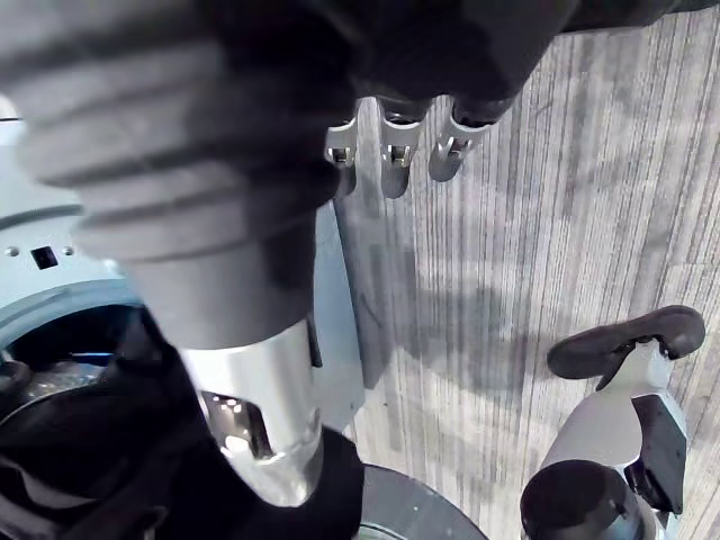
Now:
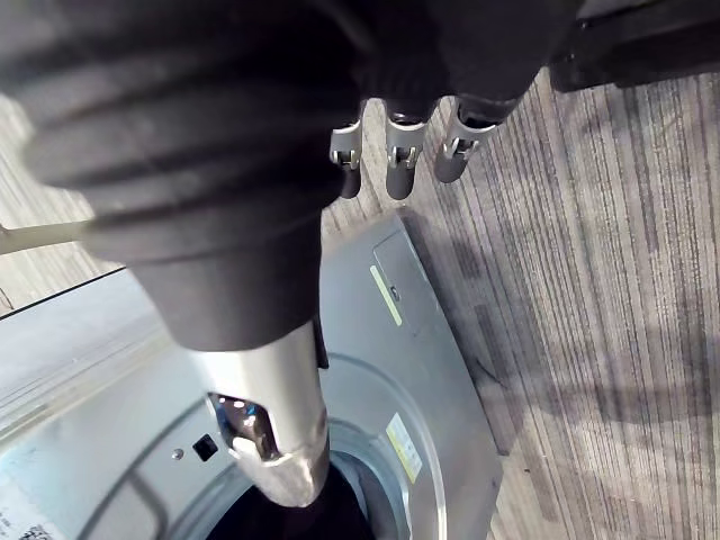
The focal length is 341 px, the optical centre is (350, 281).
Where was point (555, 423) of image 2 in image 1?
[412, 363]
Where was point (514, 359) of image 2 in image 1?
[392, 301]
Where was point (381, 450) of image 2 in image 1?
hidden
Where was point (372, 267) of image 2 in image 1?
hidden
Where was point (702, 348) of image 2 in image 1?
[529, 312]
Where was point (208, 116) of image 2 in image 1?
on the gripper
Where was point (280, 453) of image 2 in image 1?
on the gripper
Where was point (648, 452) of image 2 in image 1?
[475, 397]
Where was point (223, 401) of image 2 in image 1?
on the gripper
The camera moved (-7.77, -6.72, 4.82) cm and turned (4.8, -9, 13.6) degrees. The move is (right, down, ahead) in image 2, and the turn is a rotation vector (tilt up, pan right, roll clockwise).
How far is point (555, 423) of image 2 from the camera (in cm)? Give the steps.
Same point in image 1: (412, 363)
Lens distortion: small
Corrected for the turn = (412, 363) rotated by (-4.8, 9, -13.6) degrees = (494, 373)
Disparity in x = 494 - 555 = -61 px
Pixels from centre = 494 - 350 = 144 px
Depth = (focal length · move right - pixels from centre · move ahead) / disparity = (341 · (-7.77) - 144 · 4.82) / (-61) = (-2649.57 - 694.08) / (-61) = -3343.65 / (-61) = 54.8 cm
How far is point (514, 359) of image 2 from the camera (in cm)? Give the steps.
Same point in image 1: (392, 301)
Lens distortion: small
Corrected for the turn = (392, 301) rotated by (-4.8, 9, -13.6) degrees = (455, 313)
Disparity in x = 455 - 514 = -59 px
Pixels from centre = 455 - 350 = 105 px
Depth = (focal length · move right - pixels from centre · move ahead) / disparity = (341 · (-7.77) - 105 · 4.82) / (-59) = (-2649.57 - 506.1) / (-59) = -3155.67 / (-59) = 53.5 cm
